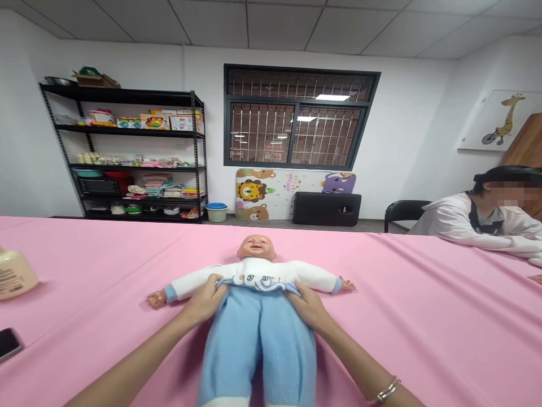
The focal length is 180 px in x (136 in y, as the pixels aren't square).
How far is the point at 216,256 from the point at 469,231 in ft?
3.77

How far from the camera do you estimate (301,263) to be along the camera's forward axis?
1.626 ft

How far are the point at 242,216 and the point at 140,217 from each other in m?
1.44

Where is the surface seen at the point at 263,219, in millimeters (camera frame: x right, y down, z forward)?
(-107, 295, 2491)

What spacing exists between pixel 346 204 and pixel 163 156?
2.60 metres

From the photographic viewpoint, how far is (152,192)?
87.12 inches

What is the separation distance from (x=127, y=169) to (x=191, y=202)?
927mm

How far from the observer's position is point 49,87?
4.960 ft

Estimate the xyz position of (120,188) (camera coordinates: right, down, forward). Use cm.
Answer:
(-197.9, -25.5, 219.0)

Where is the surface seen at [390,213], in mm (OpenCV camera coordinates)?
(847, 99, 1375)

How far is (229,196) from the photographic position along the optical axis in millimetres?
2336

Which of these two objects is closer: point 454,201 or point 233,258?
point 233,258

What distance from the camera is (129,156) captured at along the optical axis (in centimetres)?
210.6

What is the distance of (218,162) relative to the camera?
222.7 cm

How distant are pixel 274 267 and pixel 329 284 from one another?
5.94 inches

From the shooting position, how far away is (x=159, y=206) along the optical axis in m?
2.26

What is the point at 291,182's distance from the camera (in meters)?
2.46

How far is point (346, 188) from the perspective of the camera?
266.3cm

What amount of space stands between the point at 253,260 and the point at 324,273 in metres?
0.19
